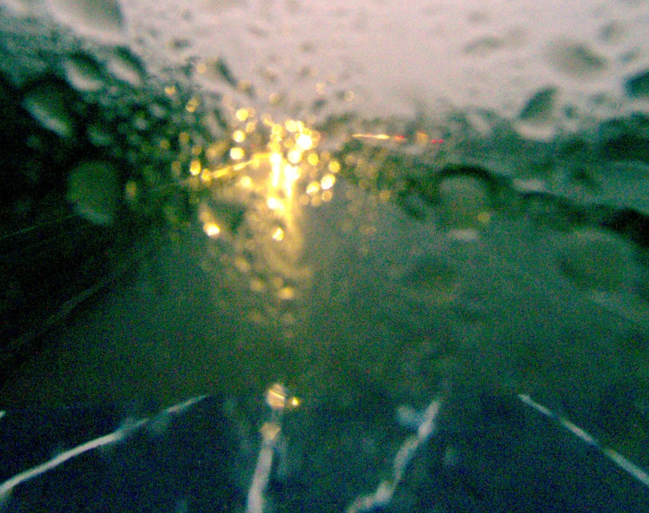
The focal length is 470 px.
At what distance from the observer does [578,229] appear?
10224 mm

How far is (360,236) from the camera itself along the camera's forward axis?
32.4ft

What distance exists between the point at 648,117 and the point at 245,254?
6949 cm

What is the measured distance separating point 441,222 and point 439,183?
33.8 feet

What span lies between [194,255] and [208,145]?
65.2m

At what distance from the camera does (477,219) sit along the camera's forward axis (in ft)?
39.8

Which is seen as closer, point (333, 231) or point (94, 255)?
point (94, 255)

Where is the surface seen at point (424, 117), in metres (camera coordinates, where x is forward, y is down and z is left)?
(75.13, -22.24, -15.70)

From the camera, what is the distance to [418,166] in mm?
29808

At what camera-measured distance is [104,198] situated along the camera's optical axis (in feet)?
56.5

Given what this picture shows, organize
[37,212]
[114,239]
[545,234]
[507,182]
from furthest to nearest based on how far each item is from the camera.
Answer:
1. [507,182]
2. [37,212]
3. [545,234]
4. [114,239]

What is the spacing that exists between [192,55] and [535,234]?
5563 centimetres

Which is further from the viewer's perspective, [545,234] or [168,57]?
[168,57]

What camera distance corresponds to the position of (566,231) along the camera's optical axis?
10.2 m

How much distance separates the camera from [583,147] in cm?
4867

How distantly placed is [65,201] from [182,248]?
980 cm

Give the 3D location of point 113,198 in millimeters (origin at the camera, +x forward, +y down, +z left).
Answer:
(17266, -2142, 8125)

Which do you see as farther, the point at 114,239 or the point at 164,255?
the point at 114,239

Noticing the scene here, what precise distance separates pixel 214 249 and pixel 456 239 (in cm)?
503

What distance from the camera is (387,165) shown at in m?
37.5

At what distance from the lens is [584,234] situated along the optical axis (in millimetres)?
9861

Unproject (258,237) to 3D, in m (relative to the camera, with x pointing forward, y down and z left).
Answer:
(9.25, -0.38, 1.34)

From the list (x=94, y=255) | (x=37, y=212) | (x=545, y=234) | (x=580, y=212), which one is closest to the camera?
(x=94, y=255)
